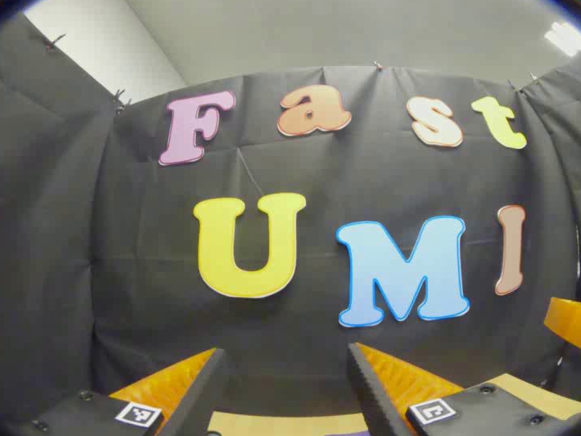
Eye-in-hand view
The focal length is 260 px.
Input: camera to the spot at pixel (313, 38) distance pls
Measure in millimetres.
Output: 1879 millimetres.
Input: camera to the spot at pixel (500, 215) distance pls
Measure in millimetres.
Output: 662 millimetres.
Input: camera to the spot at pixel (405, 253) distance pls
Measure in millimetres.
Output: 693 millimetres.
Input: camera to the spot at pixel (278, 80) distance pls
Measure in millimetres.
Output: 993 millimetres.
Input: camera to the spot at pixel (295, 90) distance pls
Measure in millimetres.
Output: 959 millimetres.
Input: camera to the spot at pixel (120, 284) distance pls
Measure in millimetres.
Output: 788 millimetres.
